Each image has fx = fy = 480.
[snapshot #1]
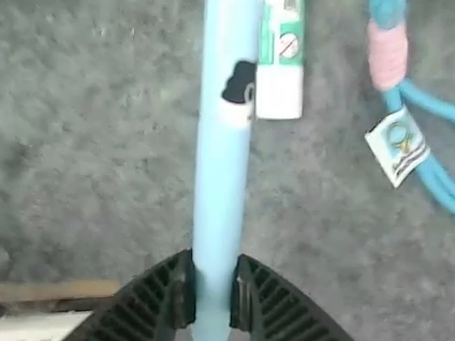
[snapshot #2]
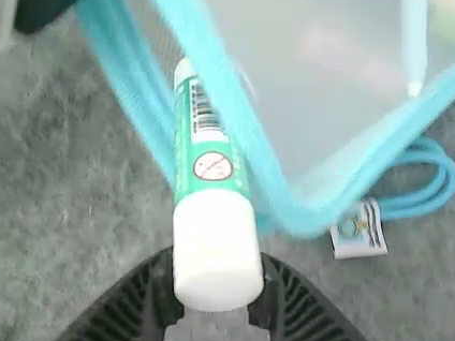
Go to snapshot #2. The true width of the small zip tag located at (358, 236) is three centimetres.
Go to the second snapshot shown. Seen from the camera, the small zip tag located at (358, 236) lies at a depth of twenty-six centimetres.
